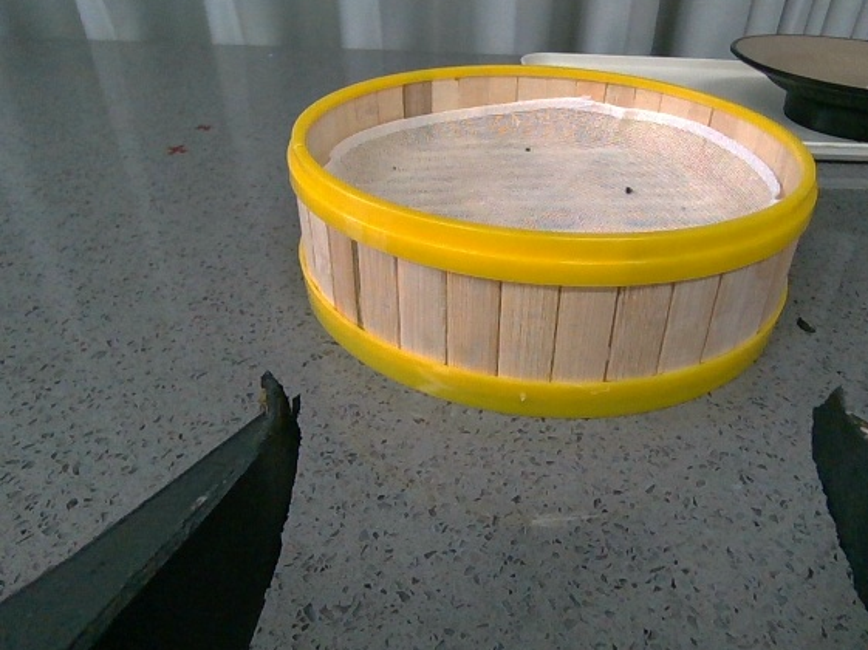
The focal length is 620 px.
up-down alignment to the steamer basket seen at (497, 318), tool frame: down: 1.3 inches
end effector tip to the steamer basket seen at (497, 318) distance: 3.6 inches
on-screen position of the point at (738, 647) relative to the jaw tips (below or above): below
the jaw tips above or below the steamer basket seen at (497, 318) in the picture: below
